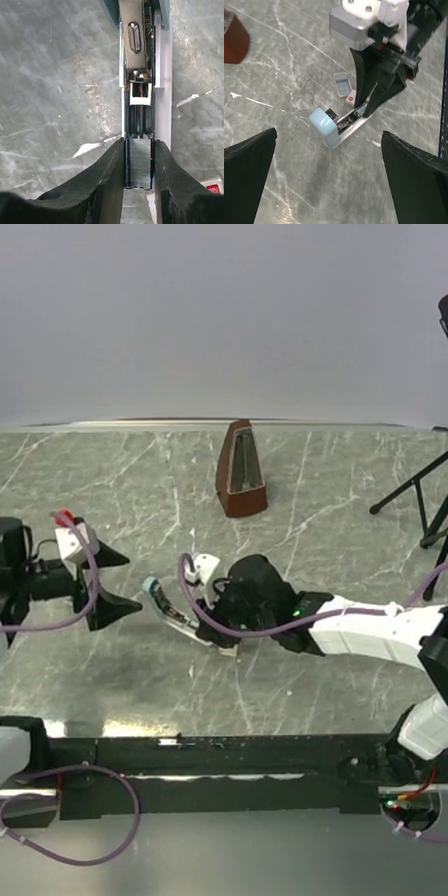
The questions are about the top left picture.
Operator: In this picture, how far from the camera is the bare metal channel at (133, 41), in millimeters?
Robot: 124 millimeters
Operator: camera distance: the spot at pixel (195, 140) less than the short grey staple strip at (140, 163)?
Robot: no
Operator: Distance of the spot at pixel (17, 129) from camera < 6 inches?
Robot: no
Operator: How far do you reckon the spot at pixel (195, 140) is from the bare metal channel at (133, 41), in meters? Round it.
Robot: 0.11 meters
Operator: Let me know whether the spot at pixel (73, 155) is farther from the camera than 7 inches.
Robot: yes
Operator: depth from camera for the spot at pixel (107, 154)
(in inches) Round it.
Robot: 5 inches
